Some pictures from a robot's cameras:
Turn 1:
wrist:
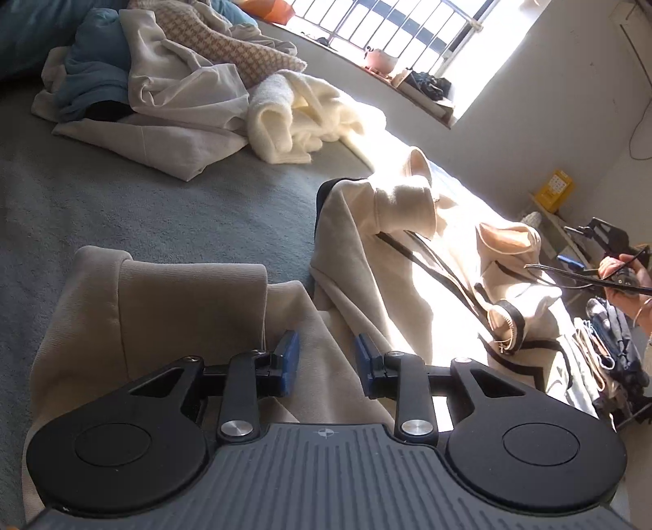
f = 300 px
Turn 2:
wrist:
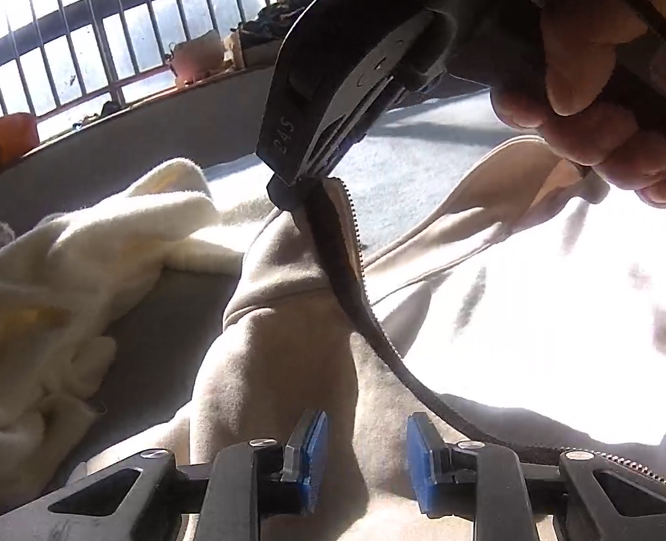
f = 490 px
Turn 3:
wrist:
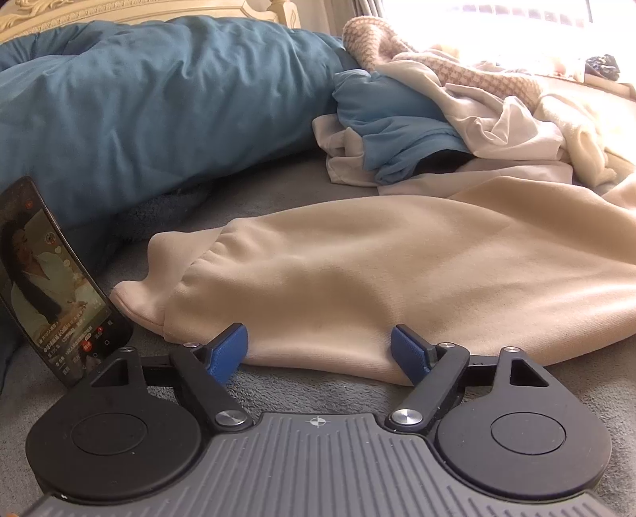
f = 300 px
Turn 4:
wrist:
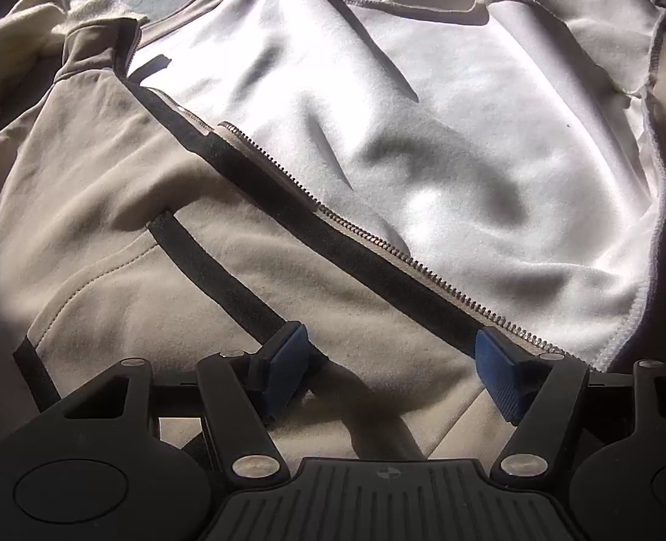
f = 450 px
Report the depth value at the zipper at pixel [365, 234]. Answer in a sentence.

It's roughly 208 millimetres from the lens.

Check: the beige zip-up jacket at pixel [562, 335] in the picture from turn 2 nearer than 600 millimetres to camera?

Yes

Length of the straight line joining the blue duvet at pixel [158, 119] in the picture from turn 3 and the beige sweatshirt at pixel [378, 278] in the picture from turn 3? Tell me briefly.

Approximately 244 millimetres.

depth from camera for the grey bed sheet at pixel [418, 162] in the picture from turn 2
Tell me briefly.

Somewhere near 558 millimetres.

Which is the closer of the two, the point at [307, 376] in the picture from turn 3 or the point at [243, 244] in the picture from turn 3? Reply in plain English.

The point at [307, 376] in the picture from turn 3, by the look of it.

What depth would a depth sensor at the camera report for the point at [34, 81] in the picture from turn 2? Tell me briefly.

1782 millimetres, roughly.

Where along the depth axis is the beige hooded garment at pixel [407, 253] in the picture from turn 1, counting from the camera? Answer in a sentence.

It's roughly 377 millimetres from the lens.

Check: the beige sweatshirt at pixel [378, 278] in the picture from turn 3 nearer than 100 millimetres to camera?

No

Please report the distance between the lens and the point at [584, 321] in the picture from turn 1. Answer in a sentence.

It's about 583 millimetres away.

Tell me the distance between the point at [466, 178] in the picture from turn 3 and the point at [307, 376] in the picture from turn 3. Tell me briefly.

About 209 millimetres.

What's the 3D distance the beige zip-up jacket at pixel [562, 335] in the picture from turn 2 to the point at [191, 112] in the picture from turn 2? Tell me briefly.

Roughly 1394 millimetres.

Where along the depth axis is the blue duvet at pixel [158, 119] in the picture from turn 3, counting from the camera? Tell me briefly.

Close to 229 millimetres.

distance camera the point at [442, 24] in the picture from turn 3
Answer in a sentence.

Its depth is about 1539 millimetres.

